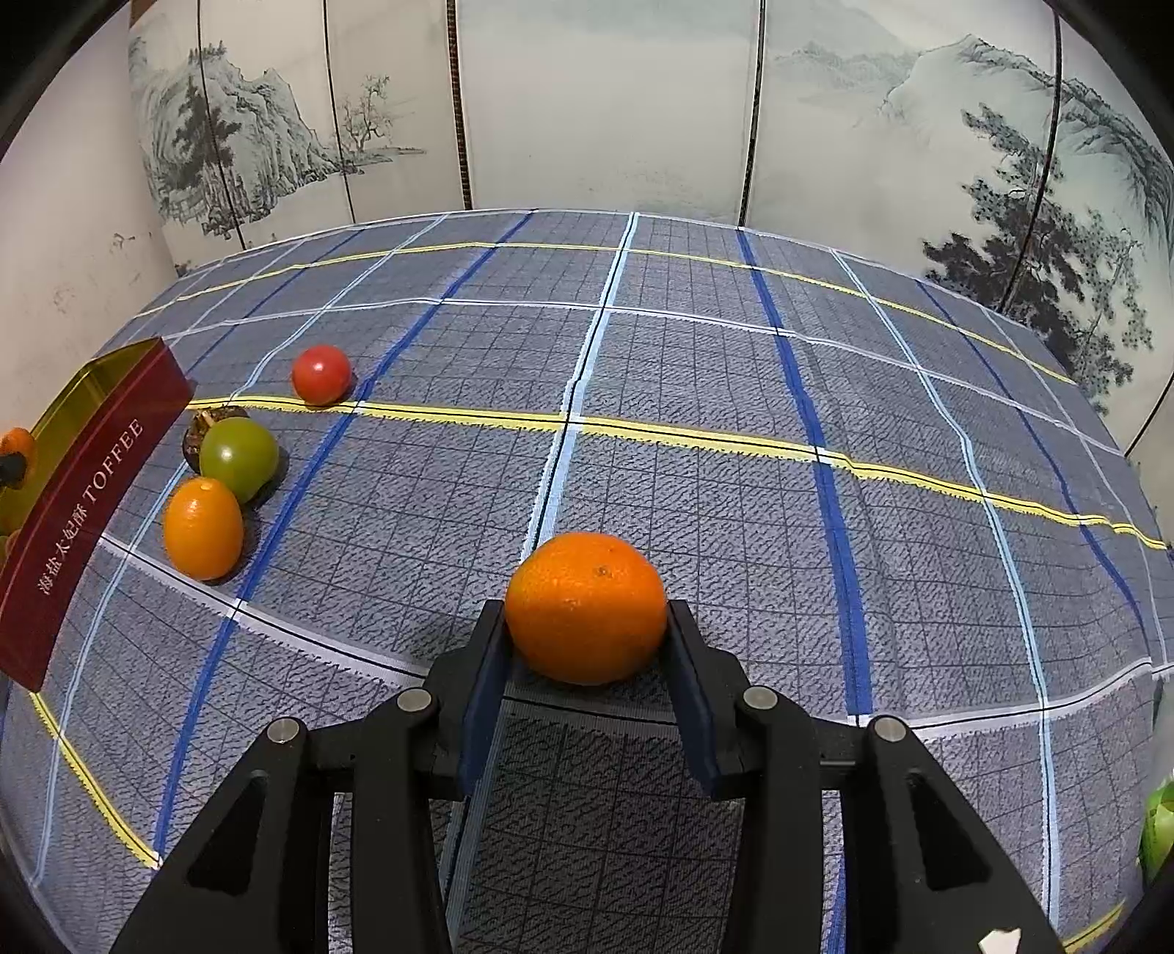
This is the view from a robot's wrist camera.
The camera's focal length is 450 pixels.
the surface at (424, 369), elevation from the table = 0.0 inches
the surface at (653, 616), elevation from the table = 1.0 inches
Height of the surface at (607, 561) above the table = 1.2 inches
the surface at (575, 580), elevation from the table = 1.2 inches
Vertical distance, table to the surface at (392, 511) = 0.0 inches
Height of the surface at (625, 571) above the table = 1.2 inches
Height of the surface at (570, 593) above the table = 1.2 inches
